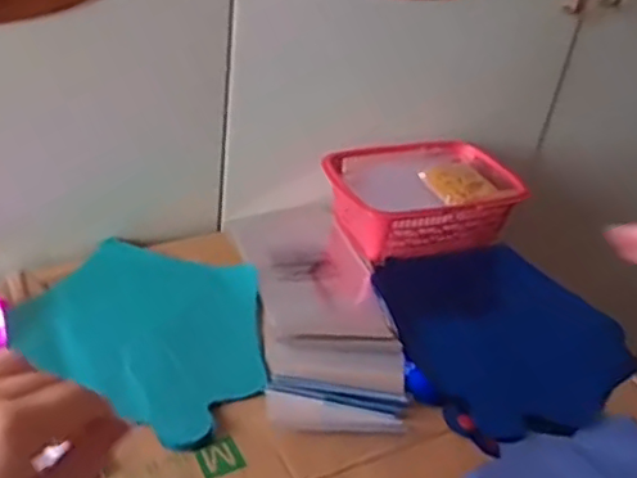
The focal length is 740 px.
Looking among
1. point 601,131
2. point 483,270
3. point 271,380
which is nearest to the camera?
point 271,380

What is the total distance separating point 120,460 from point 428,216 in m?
0.399

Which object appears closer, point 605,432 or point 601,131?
point 605,432

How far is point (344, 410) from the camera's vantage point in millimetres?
626

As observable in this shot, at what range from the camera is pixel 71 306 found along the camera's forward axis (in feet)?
2.295

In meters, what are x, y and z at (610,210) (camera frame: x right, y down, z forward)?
(0.568, -0.058, 1.452)

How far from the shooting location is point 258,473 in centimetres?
58.3

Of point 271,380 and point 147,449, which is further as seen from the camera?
point 271,380

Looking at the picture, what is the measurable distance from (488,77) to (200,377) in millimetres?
634

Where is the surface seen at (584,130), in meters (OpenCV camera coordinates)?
(0.484, -0.198, 1.344)

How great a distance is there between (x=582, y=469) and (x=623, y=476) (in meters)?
0.036

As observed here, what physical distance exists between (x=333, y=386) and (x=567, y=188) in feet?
3.156

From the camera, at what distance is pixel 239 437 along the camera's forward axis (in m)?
0.607

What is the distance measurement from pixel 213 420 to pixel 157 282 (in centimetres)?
17.5

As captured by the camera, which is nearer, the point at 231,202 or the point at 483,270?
the point at 483,270

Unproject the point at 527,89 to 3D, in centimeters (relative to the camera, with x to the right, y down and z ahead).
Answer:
(29.4, -21.1, 103.6)

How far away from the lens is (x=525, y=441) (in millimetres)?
645

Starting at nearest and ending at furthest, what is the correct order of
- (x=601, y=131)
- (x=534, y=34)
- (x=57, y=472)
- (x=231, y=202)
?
(x=57, y=472), (x=534, y=34), (x=231, y=202), (x=601, y=131)

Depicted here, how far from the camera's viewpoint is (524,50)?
0.989 metres

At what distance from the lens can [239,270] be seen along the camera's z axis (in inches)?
29.33

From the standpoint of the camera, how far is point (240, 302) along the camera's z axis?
2.353 ft

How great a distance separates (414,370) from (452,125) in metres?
0.553

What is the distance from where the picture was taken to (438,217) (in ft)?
2.655
